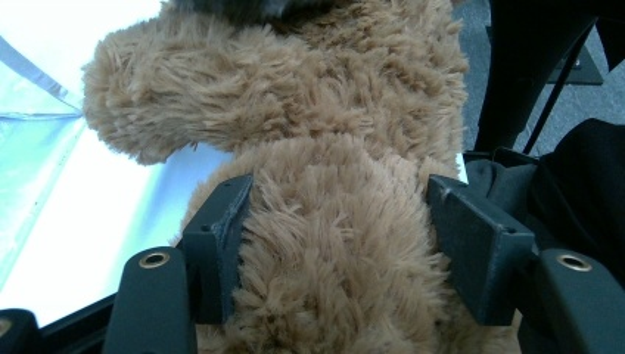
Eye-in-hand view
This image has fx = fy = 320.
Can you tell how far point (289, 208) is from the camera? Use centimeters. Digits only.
9.4
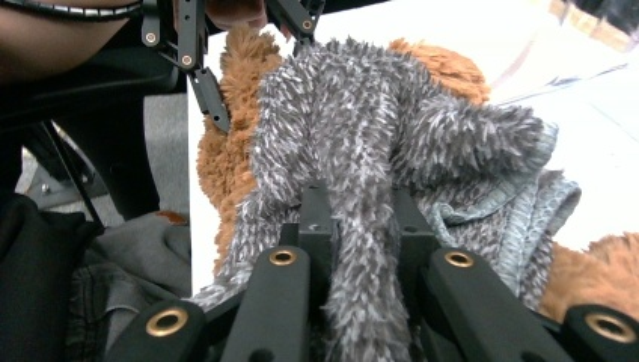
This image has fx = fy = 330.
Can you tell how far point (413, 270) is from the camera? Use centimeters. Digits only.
7.5
